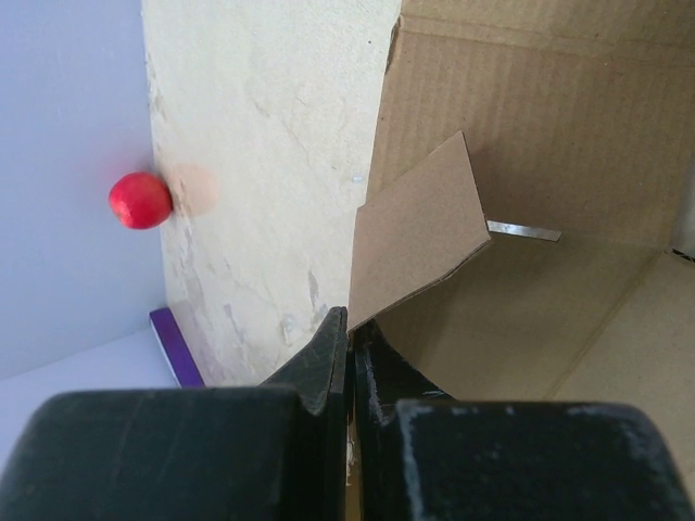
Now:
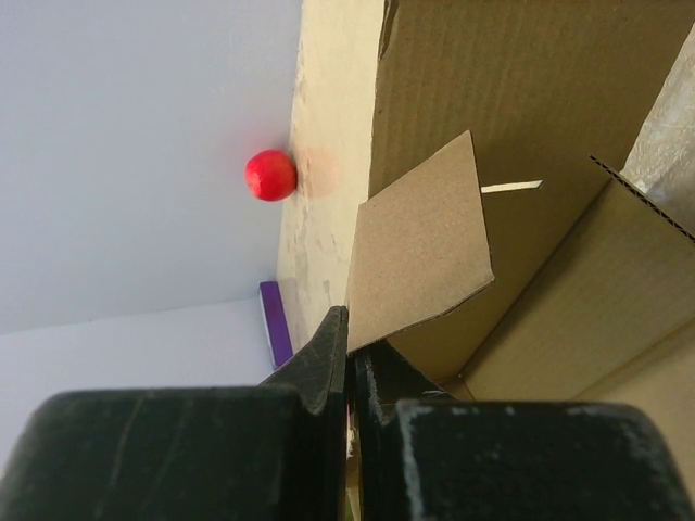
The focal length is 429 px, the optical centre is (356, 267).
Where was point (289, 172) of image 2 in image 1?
[161, 194]
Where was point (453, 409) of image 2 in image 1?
on the gripper
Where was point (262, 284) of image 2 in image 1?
[152, 314]
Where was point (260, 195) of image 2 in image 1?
[132, 224]
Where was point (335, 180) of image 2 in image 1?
[216, 202]
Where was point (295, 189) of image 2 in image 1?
[172, 212]
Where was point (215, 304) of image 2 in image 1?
[101, 346]
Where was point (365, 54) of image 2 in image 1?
[228, 71]
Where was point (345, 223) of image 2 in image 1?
[237, 245]
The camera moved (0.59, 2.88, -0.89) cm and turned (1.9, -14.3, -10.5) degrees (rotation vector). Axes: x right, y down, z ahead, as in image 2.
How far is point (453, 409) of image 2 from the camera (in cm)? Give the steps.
Same point in image 1: it moves with the camera, so can't triangulate
Depth: about 3.3 cm
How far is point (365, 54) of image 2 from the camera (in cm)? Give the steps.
Same point in image 1: (228, 71)
Lens distortion: small
Corrected for the turn = (228, 71) rotated by (-1.9, 14.3, 10.5) degrees = (373, 84)
Parallax in y = 84 - 54 = 30 px
Pixels from centre = 84 - 267 = -183 px
Depth = (focal length * move down - pixels from centre * move ahead) / parallax = (429 * 2.88 - (-183) * (-0.89)) / 30 = (1235.52 - 162.87) / 30 = 1072.65 / 30 = 35.8 cm
